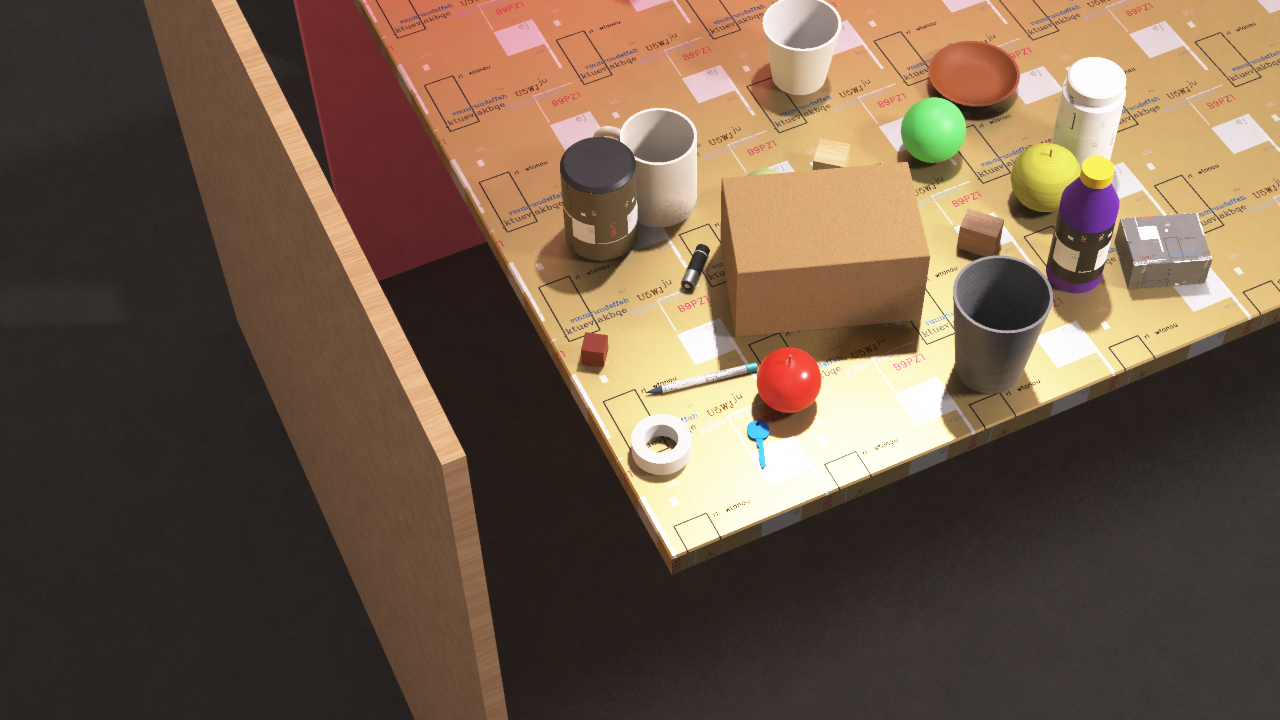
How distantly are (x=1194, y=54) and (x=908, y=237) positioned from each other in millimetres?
489

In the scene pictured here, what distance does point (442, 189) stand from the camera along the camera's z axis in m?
3.045

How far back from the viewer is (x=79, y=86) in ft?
11.155

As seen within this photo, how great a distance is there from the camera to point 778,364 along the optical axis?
1.899 metres

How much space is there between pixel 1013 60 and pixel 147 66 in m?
1.754

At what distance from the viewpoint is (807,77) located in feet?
7.065

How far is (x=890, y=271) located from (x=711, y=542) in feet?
1.026

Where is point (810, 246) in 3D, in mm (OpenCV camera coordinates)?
(161, -107, 1927)

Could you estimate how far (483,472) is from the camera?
2.922 m

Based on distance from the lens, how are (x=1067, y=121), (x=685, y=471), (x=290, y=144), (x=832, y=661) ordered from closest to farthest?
(x=290, y=144), (x=685, y=471), (x=1067, y=121), (x=832, y=661)

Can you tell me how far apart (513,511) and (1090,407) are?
84.9 centimetres

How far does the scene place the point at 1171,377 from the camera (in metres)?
2.996

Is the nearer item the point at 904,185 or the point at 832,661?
the point at 904,185

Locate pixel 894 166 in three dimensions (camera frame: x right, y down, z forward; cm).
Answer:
(24.7, -18.8, 198.5)

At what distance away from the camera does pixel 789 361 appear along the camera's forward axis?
189.6 cm

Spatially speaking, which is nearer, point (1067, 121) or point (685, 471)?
point (685, 471)

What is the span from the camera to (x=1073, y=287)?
200.6 centimetres
